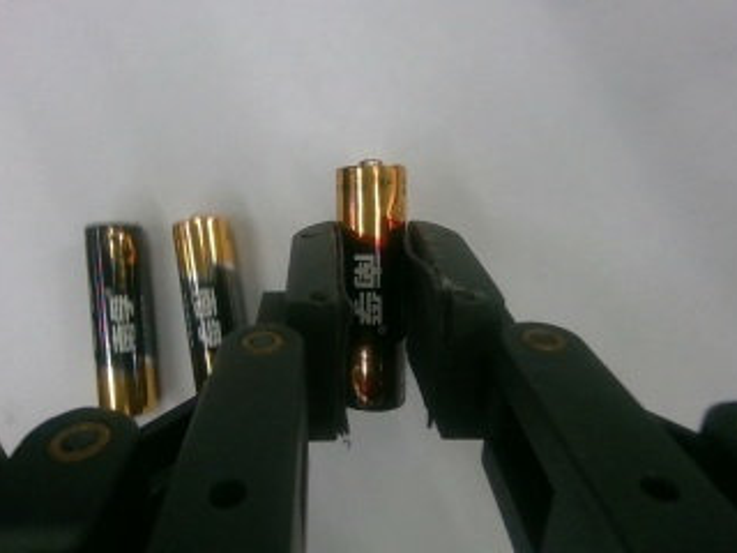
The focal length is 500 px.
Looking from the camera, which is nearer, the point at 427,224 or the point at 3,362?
the point at 427,224

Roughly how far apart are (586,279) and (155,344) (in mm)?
112

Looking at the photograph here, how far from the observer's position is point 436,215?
4.99 inches

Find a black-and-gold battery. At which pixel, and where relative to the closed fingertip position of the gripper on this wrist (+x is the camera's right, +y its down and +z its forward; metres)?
(374, 266), offset (0.000, -0.008, -0.017)

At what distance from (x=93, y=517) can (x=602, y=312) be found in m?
0.115

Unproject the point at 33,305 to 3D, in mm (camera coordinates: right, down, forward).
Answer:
(-95, 8, 135)

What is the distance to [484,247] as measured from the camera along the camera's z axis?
126mm

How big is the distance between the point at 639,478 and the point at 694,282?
9.0 cm

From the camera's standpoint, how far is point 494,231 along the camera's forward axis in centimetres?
12.6

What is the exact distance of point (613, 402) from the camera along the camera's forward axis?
0.062 meters

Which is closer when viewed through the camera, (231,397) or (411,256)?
(231,397)

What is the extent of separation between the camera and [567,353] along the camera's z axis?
0.072 m

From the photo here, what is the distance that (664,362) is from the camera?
0.125m

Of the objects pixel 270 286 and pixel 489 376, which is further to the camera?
pixel 270 286

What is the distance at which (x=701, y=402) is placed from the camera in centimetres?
12.4

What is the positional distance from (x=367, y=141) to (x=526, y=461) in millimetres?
85

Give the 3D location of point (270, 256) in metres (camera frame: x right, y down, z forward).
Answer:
(-0.026, -0.005, 0.130)

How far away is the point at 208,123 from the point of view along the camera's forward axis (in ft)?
0.426
